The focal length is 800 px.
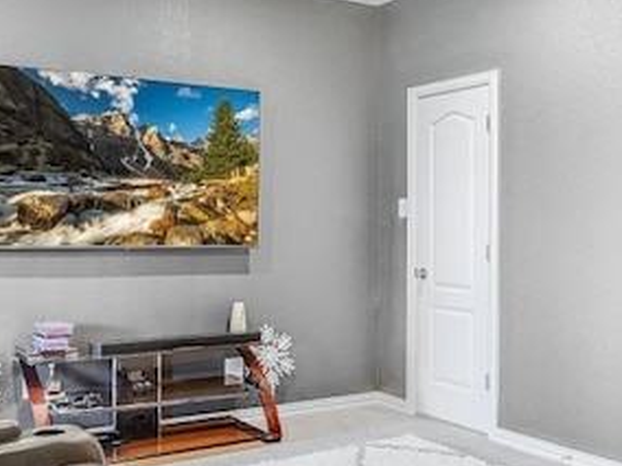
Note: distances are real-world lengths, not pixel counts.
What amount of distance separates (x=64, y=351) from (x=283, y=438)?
1.30m

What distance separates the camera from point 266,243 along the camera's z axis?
4.97 meters

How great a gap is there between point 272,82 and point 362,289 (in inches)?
58.6

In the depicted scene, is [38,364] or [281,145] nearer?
[38,364]

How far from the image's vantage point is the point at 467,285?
15.8ft

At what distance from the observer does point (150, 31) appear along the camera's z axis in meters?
4.55

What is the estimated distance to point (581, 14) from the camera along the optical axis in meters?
4.15

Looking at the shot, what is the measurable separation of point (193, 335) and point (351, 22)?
2335mm

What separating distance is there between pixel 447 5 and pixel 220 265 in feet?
6.84

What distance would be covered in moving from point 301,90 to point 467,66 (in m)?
1.03

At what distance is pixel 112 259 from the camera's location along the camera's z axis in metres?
4.40

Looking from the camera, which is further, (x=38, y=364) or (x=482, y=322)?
(x=482, y=322)

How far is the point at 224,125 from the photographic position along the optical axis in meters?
4.71

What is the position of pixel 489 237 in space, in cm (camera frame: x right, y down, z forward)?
(100, 2, 465)

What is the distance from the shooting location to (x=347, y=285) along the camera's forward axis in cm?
531

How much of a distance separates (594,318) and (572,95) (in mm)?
1126

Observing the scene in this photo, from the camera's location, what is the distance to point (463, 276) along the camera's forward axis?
4.84 m

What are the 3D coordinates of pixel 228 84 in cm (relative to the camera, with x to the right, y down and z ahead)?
(-51, -90, 484)

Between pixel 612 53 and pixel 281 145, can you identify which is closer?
pixel 612 53

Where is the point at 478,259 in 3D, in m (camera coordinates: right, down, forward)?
(0.95, 0.15, 4.73)

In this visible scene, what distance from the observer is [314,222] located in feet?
17.0
